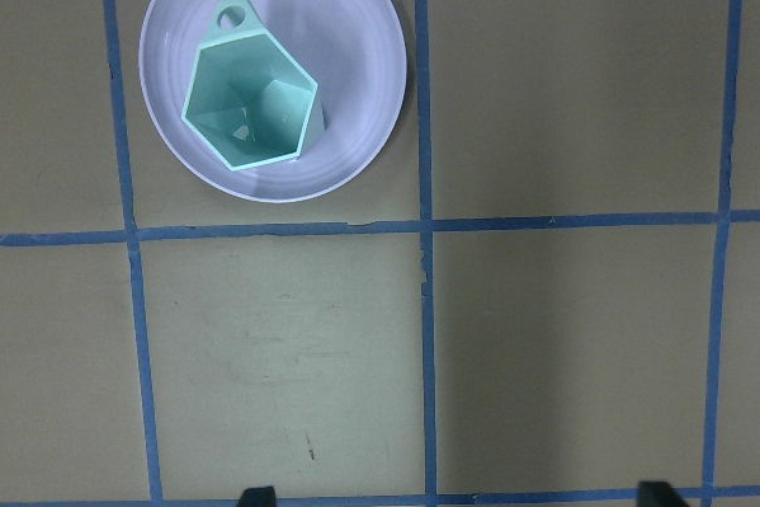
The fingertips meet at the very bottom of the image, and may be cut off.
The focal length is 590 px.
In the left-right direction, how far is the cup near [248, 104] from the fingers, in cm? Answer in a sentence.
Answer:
The lateral offset of the cup near [248, 104] from the gripper fingertips is 13.9 cm to the left.
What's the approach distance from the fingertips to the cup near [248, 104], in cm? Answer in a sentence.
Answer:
Moving straight along its axis, the tool tip reaches the level of the cup near [248, 104] after 31.9 cm.
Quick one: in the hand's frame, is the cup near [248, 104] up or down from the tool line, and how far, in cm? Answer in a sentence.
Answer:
According to the wrist camera, the cup near [248, 104] sits relative to the claw's center line at 16.4 cm up.
